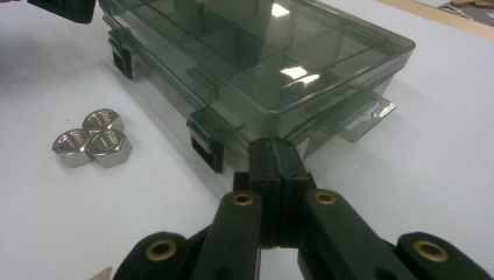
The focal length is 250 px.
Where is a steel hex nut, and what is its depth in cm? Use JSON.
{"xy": [110, 146], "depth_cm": 14.9}
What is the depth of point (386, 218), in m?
0.135
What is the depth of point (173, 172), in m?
0.152
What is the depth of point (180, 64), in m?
0.140
